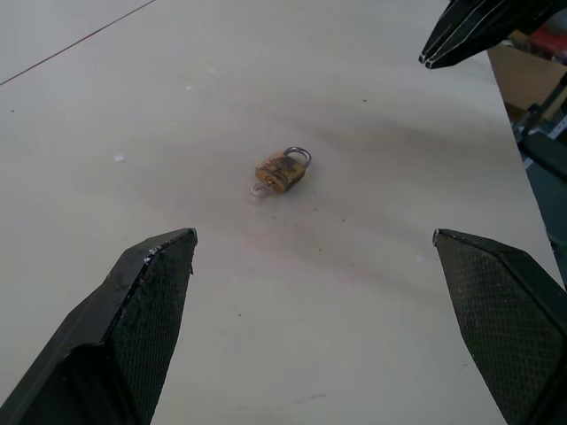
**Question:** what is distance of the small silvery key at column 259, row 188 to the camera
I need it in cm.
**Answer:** 21.6

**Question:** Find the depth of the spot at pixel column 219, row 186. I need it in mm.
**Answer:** 211

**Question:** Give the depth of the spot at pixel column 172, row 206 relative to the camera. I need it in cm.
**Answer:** 19.5

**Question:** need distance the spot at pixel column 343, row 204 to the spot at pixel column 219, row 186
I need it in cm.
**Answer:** 7.8

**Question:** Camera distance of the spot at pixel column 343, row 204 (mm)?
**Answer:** 220

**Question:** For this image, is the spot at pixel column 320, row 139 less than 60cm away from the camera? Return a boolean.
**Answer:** true

